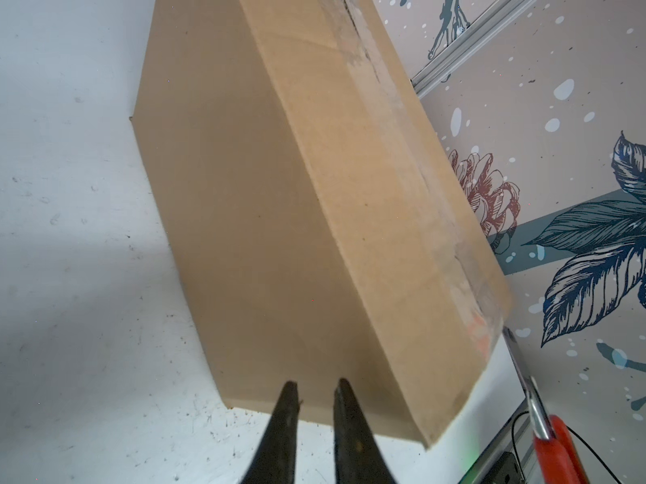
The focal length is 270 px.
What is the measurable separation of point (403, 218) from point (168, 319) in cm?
17.7

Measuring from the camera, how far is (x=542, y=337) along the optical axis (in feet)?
1.836

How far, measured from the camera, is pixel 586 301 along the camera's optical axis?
510 millimetres

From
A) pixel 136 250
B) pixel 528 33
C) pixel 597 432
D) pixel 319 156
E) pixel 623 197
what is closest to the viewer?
pixel 319 156

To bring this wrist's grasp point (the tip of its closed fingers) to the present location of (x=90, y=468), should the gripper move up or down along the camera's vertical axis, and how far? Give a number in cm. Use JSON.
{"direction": "down", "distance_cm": 6.8}

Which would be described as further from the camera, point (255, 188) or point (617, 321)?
point (617, 321)

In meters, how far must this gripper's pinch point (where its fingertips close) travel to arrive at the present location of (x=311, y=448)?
0.176

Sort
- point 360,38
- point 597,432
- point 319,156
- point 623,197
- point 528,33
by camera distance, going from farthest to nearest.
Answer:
point 528,33, point 597,432, point 623,197, point 360,38, point 319,156

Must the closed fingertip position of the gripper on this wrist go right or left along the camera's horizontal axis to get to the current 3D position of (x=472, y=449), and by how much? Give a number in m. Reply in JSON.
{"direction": "right", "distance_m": 0.201}

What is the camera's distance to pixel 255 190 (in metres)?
0.105

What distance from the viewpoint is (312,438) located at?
23.4 cm

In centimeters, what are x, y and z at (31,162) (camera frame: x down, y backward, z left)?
(-4.9, -17.1, 19.1)

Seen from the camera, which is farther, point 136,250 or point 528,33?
point 528,33

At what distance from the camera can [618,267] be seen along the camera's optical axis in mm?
478

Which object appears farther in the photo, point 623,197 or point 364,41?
point 623,197

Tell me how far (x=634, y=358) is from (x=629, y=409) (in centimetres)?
8.1

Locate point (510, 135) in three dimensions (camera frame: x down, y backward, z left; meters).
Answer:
(-0.217, -0.597, -0.406)

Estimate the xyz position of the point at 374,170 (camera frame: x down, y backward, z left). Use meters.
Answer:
(-0.026, -0.106, -0.020)

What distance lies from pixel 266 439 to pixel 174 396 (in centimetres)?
15.0

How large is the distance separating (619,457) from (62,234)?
0.817 meters

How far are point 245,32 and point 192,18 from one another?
40 millimetres

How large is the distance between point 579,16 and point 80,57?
0.785 meters

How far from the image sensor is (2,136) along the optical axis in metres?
0.166

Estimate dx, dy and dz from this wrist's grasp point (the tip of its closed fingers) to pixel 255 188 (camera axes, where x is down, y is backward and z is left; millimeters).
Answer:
(-68, -9, 23)

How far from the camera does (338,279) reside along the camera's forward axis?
0.083 m

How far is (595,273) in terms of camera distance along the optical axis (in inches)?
19.67

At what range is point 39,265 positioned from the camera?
0.159 m
